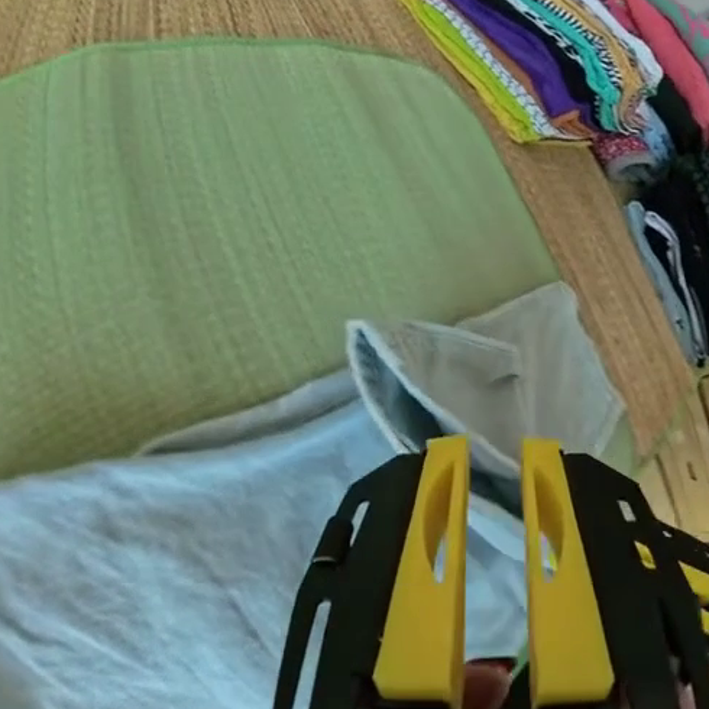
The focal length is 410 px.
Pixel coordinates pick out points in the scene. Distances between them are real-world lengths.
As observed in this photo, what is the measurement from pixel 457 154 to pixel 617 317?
0.473 m

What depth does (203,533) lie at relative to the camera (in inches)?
11.33

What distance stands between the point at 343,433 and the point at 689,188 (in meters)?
1.152

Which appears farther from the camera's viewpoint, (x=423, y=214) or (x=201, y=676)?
(x=423, y=214)

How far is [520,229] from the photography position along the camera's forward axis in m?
0.679

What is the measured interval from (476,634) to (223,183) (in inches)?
21.27

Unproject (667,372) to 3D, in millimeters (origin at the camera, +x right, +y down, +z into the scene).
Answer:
(760, 7, 804)

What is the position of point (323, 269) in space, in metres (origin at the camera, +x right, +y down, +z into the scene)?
(-0.037, -0.094, 0.465)

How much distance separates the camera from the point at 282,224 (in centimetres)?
46.2

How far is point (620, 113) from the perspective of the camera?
72.8 cm

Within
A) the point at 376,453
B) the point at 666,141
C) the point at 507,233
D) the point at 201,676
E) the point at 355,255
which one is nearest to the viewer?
the point at 201,676

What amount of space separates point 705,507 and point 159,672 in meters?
2.444

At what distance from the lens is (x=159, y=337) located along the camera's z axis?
36.4 cm

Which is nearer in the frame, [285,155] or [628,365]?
[285,155]

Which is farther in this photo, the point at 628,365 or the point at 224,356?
the point at 628,365

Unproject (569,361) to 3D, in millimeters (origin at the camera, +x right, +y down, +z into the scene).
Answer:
(343, -1, 599)

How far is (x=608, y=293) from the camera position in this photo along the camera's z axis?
0.770 m

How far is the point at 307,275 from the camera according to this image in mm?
452

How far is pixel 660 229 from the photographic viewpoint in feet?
2.963

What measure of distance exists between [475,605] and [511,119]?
918 millimetres

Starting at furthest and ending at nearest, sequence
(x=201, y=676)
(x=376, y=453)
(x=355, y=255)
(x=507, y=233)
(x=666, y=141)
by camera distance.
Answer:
(x=666, y=141) > (x=507, y=233) > (x=355, y=255) > (x=376, y=453) > (x=201, y=676)

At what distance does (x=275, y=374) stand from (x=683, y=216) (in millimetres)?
1124

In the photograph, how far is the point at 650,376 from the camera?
0.744m
